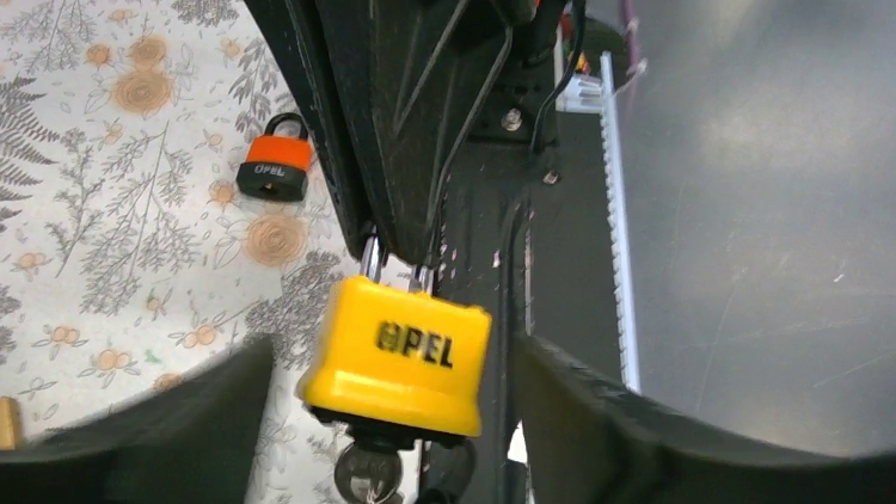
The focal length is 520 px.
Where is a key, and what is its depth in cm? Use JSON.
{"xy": [369, 471], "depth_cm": 13.3}
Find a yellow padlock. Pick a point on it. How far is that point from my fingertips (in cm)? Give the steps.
Where the fingertips would meet: at (396, 347), depth ≈ 14.9 cm
Yellow padlock: at (403, 355), depth ≈ 12.9 cm
Forward = object depth − fingertip depth = 12.9 − 14.9 = -2.0 cm
Right of the fingertips ≈ 0.2 cm
Down from the fingertips ≈ 0.0 cm
Straight-line distance = √(forward² + right² + down²) = √((-2.0)² + 0.2² + 0.0²) = 2.0 cm
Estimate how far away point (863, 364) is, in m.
0.33
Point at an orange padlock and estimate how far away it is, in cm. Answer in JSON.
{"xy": [275, 166], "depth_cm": 34.4}
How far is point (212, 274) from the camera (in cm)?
33.9
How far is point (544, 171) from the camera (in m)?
0.38
